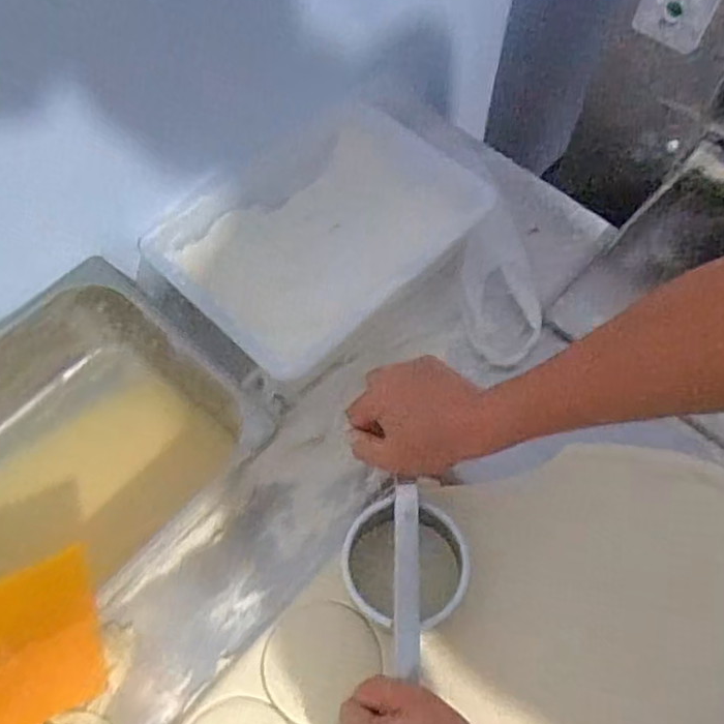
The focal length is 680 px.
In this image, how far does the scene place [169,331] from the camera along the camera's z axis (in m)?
0.64

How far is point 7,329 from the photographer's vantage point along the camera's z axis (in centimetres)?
64.6

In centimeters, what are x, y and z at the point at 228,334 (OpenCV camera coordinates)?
(-12.9, -2.7, 65.9)

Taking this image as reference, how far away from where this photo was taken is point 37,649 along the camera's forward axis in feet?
1.64

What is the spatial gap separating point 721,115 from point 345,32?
1.545ft

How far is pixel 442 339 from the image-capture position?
0.73 m

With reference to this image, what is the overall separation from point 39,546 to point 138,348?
0.22 m

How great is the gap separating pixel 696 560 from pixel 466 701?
26.4 cm

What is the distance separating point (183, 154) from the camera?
747 millimetres

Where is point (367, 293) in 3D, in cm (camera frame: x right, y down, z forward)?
(0.6, -7.4, 73.3)

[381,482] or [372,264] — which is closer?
[381,482]

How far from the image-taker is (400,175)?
77.3cm

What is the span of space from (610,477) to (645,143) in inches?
16.89

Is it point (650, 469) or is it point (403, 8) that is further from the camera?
point (403, 8)

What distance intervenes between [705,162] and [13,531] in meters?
0.90

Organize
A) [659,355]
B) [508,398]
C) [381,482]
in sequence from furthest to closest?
[381,482], [508,398], [659,355]

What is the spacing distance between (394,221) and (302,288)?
0.13 metres

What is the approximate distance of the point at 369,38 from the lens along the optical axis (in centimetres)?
82.2

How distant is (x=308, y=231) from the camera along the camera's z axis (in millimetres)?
776

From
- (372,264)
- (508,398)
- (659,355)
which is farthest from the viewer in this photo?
(372,264)

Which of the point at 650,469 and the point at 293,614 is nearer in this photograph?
the point at 293,614

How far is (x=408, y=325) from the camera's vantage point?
0.72 metres

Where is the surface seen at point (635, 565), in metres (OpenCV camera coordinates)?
(0.261, 0.194, 0.654)
